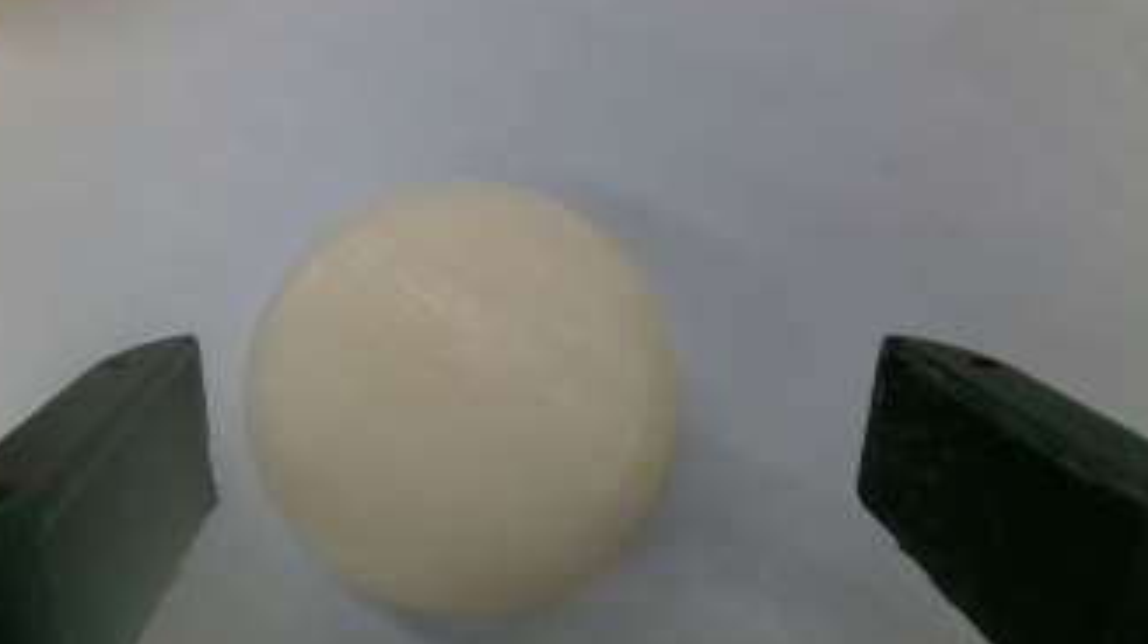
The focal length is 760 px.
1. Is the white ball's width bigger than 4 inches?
no
